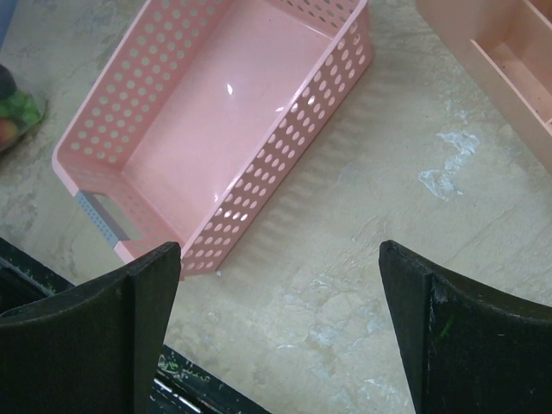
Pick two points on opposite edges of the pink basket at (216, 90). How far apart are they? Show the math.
True size: about 21.5 cm
Edges: (123, 39), (293, 165)
Size in pixels = sqrt((293 - 123)^2 + (165 - 39)^2) = 212 px
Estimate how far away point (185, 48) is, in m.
0.386
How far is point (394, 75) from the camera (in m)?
0.309
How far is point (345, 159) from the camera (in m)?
0.316
